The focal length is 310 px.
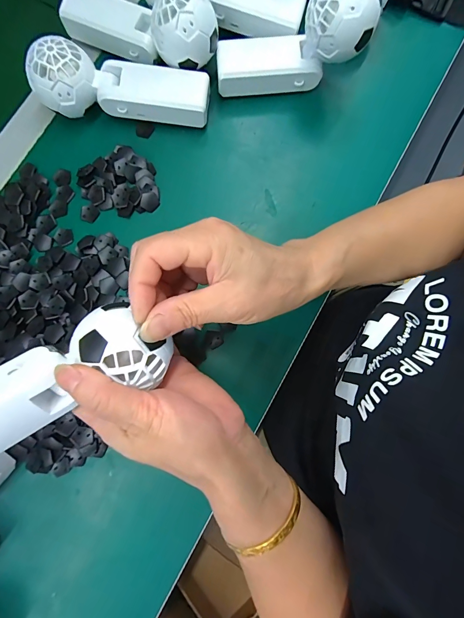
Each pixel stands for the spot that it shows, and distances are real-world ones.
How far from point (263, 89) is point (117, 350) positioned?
1.029 ft

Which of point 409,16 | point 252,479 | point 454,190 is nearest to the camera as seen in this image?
point 252,479

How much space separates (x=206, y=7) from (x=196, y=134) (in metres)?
0.103

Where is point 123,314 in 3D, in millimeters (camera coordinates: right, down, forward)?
(-65, 3, 185)

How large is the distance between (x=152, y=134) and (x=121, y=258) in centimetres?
13.9

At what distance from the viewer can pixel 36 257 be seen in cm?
30.8

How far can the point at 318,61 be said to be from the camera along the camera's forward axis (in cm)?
30.7

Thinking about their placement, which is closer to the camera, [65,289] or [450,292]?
[450,292]

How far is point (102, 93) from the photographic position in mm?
302

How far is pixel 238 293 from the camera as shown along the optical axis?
0.591 feet

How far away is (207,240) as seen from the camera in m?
0.171

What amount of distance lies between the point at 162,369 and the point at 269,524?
119mm

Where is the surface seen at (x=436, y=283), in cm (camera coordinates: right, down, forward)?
(13.7, -1.7, 20.6)

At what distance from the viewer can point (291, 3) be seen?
1.061 feet

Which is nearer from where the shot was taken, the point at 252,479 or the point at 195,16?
the point at 252,479

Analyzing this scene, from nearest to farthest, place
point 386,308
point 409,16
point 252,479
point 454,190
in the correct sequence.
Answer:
point 252,479
point 386,308
point 454,190
point 409,16

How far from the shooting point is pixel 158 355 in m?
0.190

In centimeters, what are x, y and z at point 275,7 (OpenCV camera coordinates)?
(4.5, -31.0, 31.7)

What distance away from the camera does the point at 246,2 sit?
1.039 ft

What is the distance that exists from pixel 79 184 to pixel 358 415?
334 mm

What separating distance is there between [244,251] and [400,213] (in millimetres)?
164

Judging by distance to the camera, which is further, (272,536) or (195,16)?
(195,16)

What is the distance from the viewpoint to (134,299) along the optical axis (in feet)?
0.580
